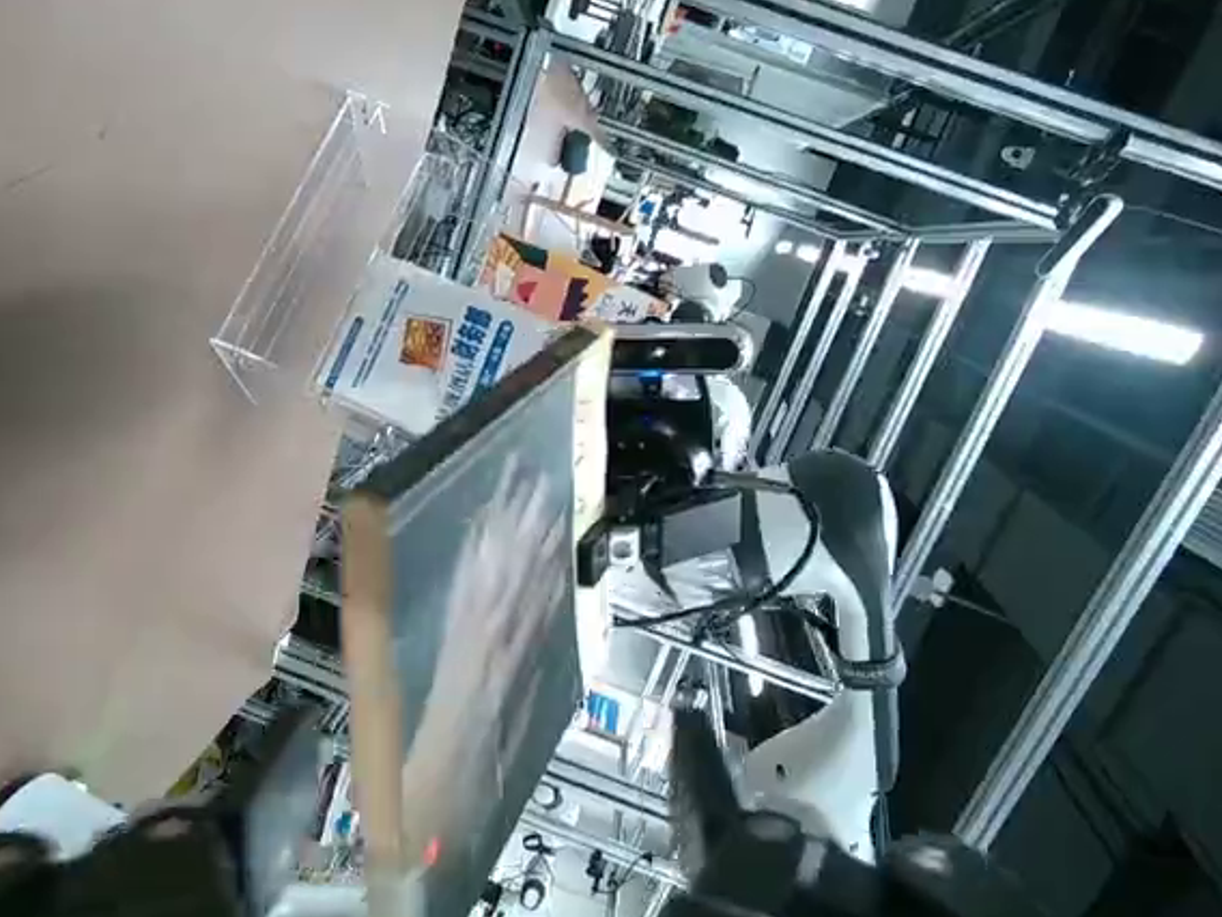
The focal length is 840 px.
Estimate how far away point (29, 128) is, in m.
0.478
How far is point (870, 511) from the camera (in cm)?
59.5
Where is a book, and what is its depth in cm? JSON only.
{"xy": [465, 614], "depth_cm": 25.0}
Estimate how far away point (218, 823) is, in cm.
11.0
